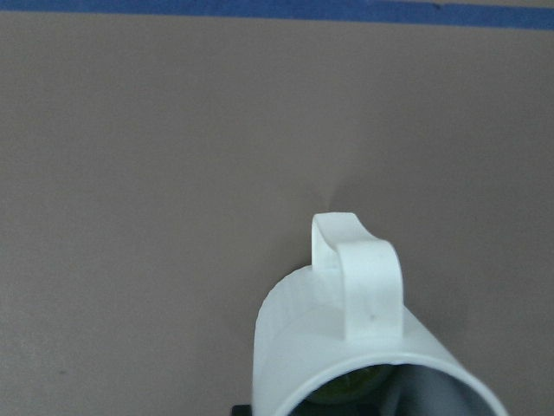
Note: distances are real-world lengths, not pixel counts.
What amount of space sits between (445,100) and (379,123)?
0.034m

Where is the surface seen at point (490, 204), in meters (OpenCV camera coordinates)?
(0.109, -0.003, 0.207)

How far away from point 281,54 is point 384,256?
110 mm

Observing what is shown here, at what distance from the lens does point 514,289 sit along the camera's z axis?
8.48 inches

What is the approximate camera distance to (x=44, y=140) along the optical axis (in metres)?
0.191

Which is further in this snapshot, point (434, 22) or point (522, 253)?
point (522, 253)

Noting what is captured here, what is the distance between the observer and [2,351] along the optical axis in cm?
20.8

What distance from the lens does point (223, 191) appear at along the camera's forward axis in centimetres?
19.9

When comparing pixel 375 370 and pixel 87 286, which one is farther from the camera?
pixel 87 286

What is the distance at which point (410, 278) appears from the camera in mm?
212

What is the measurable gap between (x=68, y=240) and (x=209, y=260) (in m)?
0.070

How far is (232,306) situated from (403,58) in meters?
0.149

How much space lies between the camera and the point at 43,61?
185 millimetres

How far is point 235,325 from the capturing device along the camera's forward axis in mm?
212

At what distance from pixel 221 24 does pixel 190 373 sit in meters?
0.177

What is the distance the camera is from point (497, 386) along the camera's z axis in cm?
22.5

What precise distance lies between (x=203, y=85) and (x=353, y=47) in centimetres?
7.3

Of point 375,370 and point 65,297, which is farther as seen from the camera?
point 65,297

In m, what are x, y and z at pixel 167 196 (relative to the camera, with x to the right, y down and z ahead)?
(-0.054, -0.007, 0.198)

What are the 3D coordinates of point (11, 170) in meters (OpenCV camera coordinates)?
(-0.128, -0.019, 0.193)

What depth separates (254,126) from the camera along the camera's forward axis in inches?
7.66
